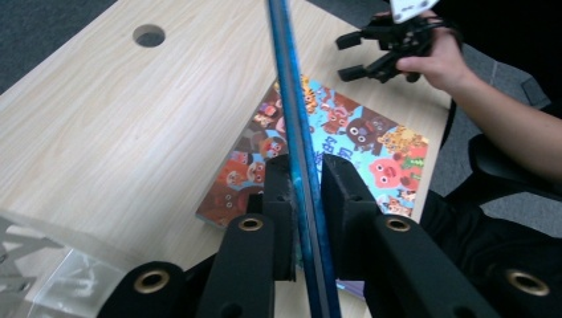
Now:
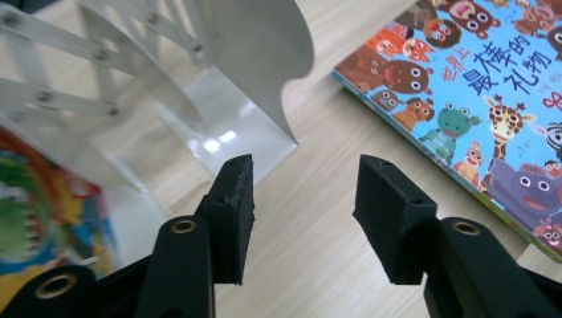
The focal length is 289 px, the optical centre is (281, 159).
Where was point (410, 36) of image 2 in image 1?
[250, 161]
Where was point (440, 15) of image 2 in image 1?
[270, 133]
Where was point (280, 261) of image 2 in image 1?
out of view
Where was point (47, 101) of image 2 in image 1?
out of view
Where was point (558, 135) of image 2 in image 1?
hidden
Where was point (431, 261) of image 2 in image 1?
on the gripper
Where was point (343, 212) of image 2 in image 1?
out of view
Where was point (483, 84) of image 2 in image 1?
hidden
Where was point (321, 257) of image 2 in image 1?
out of view
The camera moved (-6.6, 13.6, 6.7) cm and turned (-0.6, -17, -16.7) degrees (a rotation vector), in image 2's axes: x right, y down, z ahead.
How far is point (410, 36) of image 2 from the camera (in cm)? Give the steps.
Same point in image 1: (250, 161)
Lens distortion: small
Corrected for the turn = (250, 161) rotated by (0.6, 17, 16.7) degrees = (336, 161)
Disparity in y = 161 - 36 = 125 px
Pixels from centre = 161 - 159 = 2 px
Depth = (focal length × move down - pixels from centre × move ahead) / disparity = (289 × 13.6 - 2 × 6.7) / 125 = (3930.4 - 13.4) / 125 = 3917 / 125 = 31.3 cm
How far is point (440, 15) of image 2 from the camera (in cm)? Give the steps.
Same point in image 1: (270, 133)
Lens distortion: small
Corrected for the turn = (270, 133) rotated by (0.6, 17, 16.7) degrees = (365, 140)
Disparity in y = 140 - 15 = 125 px
Pixels from centre = 140 - 159 = -19 px
Depth = (focal length × move down - pixels from centre × move ahead) / disparity = (289 × 13.6 - (-19) × 6.7) / 125 = (3930.4 - (-127.3)) / 125 = 4057.7 / 125 = 32.5 cm
